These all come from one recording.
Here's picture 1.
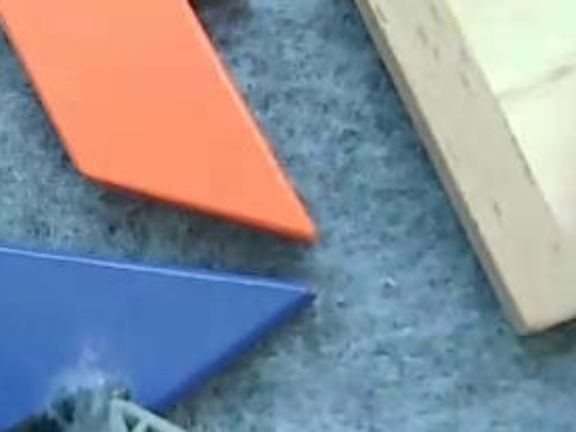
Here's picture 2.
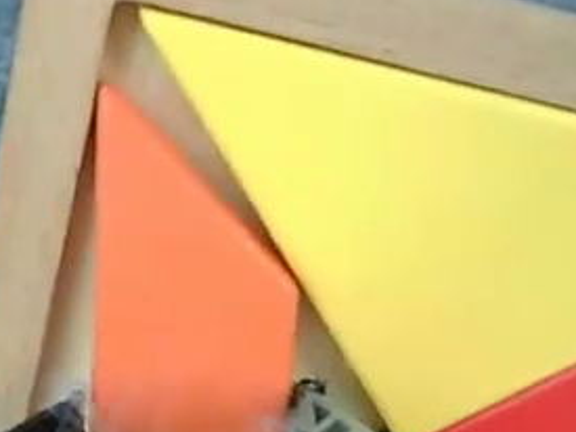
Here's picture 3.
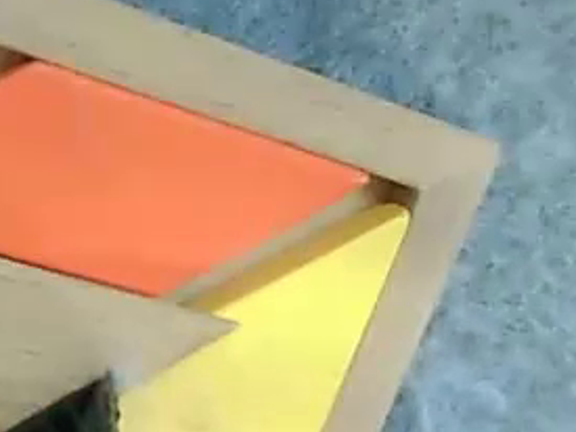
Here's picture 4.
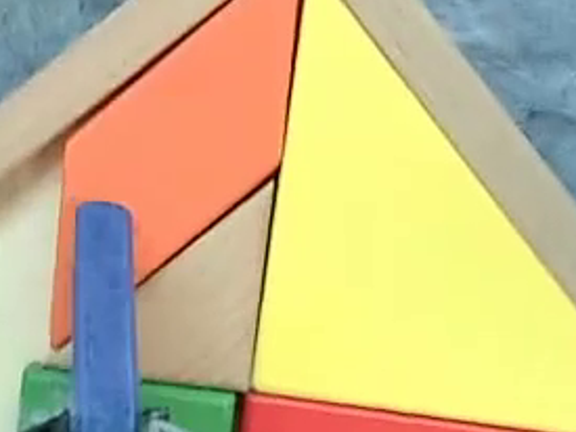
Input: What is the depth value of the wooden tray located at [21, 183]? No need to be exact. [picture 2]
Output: 11 centimeters
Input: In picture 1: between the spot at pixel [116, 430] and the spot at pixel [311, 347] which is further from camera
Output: the spot at pixel [311, 347]
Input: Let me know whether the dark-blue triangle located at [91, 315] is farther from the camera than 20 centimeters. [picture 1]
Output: nope
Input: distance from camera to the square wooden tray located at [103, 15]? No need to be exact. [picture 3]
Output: 12 centimeters
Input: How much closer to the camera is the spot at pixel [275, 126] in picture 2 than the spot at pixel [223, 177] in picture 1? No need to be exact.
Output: 2 centimeters
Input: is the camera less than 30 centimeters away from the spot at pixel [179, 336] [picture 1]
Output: yep
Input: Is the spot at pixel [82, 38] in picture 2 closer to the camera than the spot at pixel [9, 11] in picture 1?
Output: yep
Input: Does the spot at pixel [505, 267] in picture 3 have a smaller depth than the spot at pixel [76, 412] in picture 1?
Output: nope
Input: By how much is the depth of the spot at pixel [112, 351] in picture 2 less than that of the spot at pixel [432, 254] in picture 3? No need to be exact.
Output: 2 centimeters
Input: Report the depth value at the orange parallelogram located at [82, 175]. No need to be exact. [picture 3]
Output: 12 centimeters
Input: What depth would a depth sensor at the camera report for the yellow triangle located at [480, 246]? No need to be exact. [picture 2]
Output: 12 centimeters
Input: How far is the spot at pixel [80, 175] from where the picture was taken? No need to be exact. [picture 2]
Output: 11 centimeters
